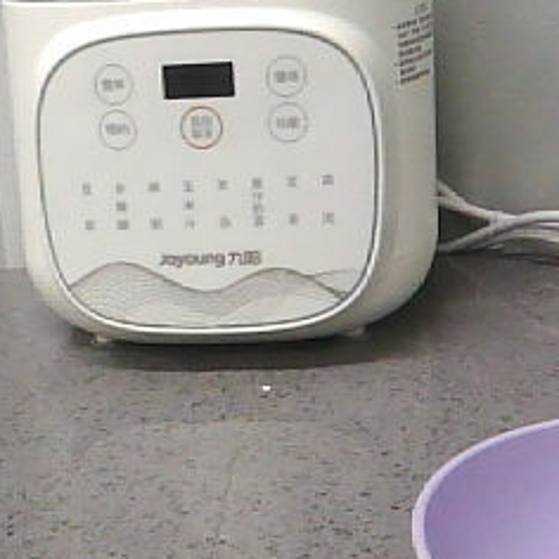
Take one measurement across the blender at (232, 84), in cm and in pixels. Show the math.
Actual size ≈ 18.8 cm
Opposite edges: (9, 88), (431, 81)
Apparent size = √((431 - 9)² + (88 - 81)²) = 422 px
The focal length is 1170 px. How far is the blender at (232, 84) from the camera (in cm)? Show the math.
Depth = focal length × actual size / apparent size = 1170 × 18.8 / 422 = 52.1 cm
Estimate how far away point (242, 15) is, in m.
0.480
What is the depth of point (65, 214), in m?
0.516
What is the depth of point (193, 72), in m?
0.487
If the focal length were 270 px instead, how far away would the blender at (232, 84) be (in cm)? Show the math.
Depth = focal length × actual size / apparent size = 270 × 18.8 / 422 = 12.0 cm
